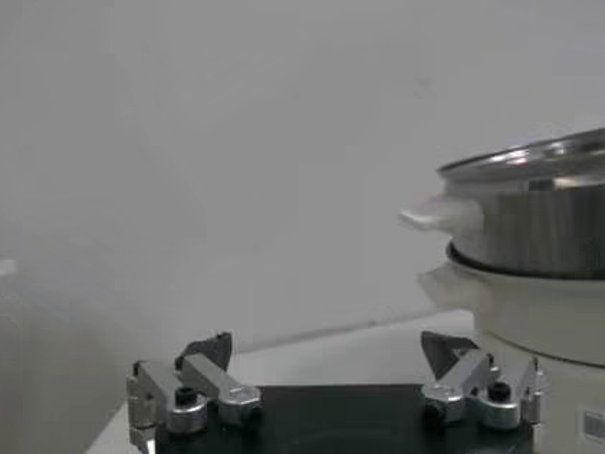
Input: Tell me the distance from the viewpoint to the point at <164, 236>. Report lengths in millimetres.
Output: 688 millimetres, roughly.
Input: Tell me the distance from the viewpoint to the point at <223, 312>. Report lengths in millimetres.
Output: 704 millimetres, roughly.
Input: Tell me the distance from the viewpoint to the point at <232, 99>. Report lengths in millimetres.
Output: 656 millimetres, roughly.
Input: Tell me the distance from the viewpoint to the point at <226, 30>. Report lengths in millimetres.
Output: 642 millimetres, roughly.
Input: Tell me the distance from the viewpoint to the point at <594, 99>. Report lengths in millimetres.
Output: 643 millimetres, roughly.
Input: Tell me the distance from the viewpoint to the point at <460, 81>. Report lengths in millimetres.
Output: 644 millimetres, roughly.
